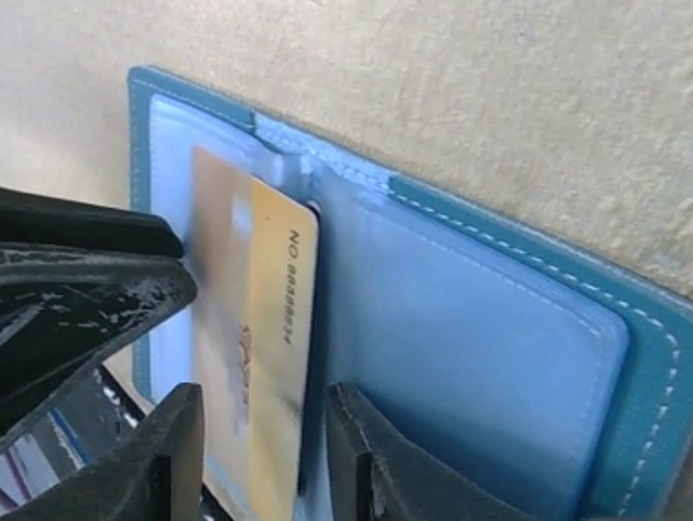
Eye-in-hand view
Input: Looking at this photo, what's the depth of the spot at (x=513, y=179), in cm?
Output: 10.9 centimetres
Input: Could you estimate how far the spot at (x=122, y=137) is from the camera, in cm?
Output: 21.4 centimetres
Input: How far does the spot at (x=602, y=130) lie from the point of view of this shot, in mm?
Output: 97 millimetres
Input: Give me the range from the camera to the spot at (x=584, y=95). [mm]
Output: 98 millimetres
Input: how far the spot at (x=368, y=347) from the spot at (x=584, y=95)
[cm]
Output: 6.0 centimetres
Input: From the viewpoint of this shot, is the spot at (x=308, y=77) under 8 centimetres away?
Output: no
